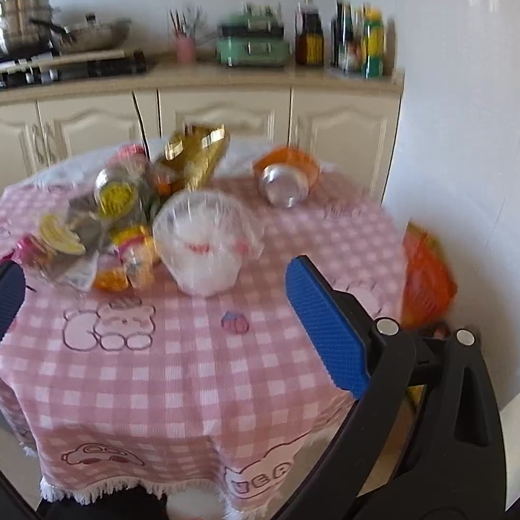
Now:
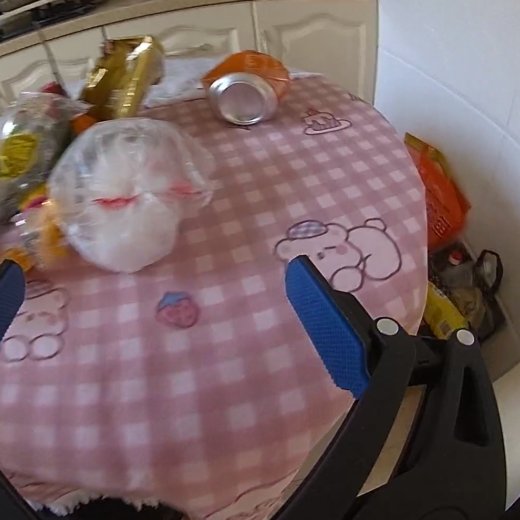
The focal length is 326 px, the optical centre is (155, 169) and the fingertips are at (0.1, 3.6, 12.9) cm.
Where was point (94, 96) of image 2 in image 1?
[171, 164]
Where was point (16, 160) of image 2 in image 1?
[111, 204]
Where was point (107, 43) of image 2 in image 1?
[188, 125]
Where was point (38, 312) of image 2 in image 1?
[130, 318]
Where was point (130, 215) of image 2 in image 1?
[211, 258]
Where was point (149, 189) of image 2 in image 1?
[222, 242]
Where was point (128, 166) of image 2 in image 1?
[208, 225]
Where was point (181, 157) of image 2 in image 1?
[243, 224]
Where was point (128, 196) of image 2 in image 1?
[208, 245]
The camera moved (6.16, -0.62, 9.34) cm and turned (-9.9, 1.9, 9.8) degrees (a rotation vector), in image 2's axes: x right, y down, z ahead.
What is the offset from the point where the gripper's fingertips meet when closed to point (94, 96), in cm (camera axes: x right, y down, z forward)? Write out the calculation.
In image 1: (171, 164)
Lens distortion: small
Corrected for the turn = (171, 164) rotated by (9.9, -1.9, -9.8) degrees = (154, 105)
Parallax in x = 154 - 94 = 60 px
Pixels from centre = 154 - 155 = -1 px
Depth = (focal length * move right - pixels from centre * move ahead) / parallax = (326 * 6.16 - (-1) * 9.34) / 60 = (2008.16 - (-9.34)) / 60 = 2017.5 / 60 = 33.6 cm
Right of the camera: about -6.5 cm
Down from the camera: about -7.8 cm
From the fingertips = (right, down, depth) - fingertips = (-6.5, -7.8, 33.6) - (0.1, 3.6, 12.9) = (-6.6, -11.4, 20.7) cm
Between the fingers? no
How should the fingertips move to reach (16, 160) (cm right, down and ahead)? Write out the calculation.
In image 1: (111, 204)
Lens distortion: too large to triangulate
Depth: about 25.2 cm
Right of the camera: about -11.6 cm
Down from the camera: about -0.7 cm
From the fingertips = (right, down, depth) - fingertips = (-11.6, -0.7, 25.2) - (0.1, 3.6, 12.9) = (-11.7, -4.3, 12.3) cm
Between the fingers? no
